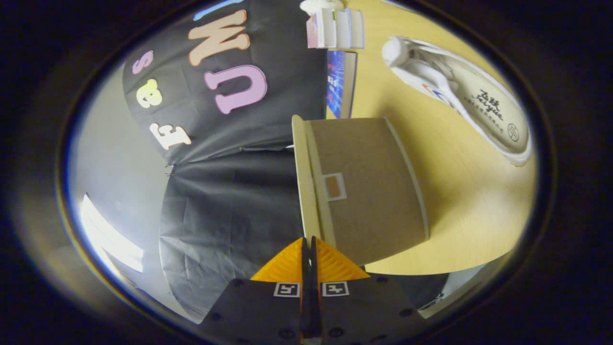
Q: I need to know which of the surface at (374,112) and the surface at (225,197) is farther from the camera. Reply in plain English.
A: Between the surface at (225,197) and the surface at (374,112), the one that lies farther from the camera is the surface at (225,197).
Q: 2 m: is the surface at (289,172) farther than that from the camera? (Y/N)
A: N
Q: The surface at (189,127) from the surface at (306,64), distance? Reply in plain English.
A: Measured in 3D, the distance from the surface at (189,127) to the surface at (306,64) is 0.796 m.
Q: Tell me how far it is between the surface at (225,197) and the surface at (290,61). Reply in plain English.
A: In the real scene, the surface at (225,197) and the surface at (290,61) are separated by 0.905 m, point to point.
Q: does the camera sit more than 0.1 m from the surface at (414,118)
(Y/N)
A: Y
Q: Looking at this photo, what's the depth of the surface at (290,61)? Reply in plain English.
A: The surface at (290,61) has a depth from the camera of 0.532 m.
